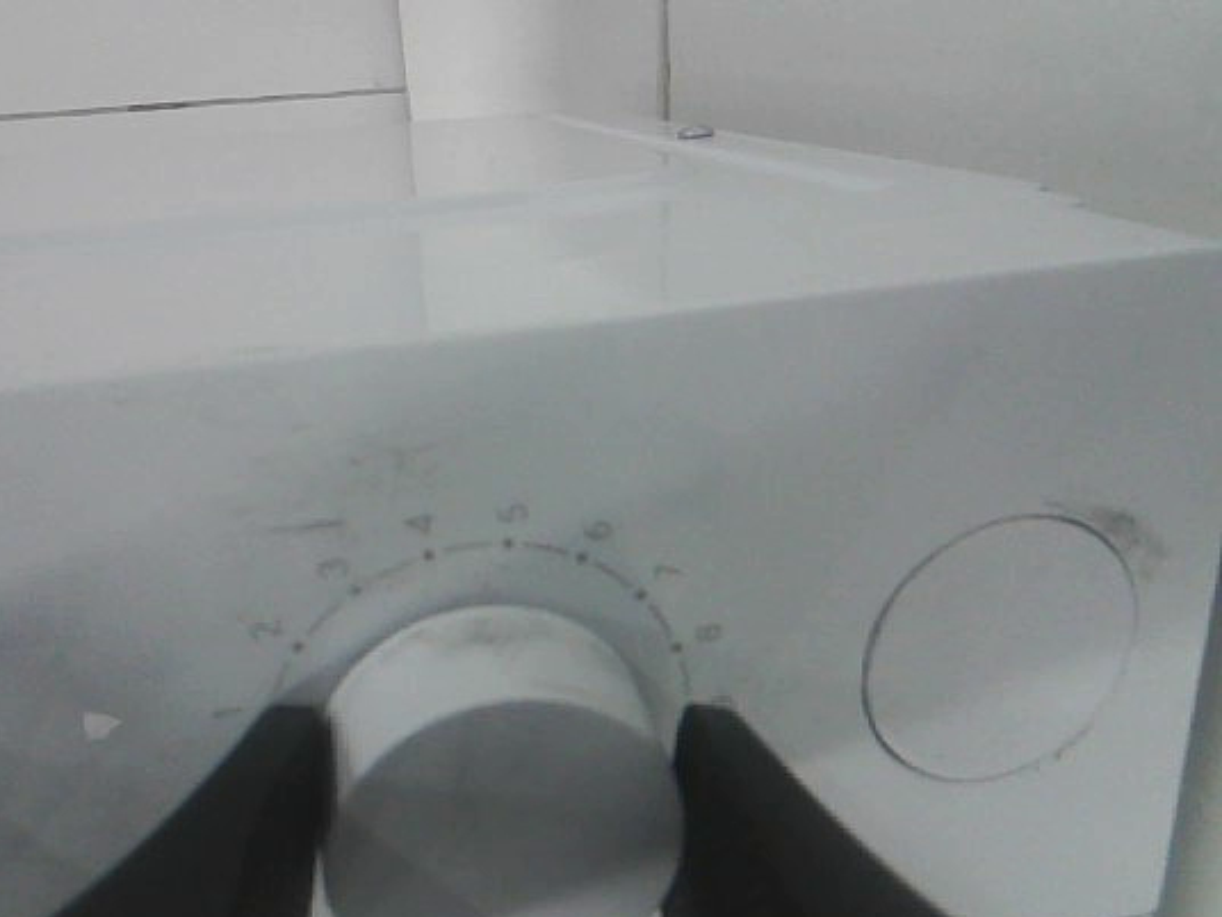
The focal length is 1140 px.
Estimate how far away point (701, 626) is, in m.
0.118
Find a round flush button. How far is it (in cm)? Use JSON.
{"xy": [999, 646], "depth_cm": 12.9}
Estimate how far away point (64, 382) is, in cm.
10.2
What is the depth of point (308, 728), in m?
0.110
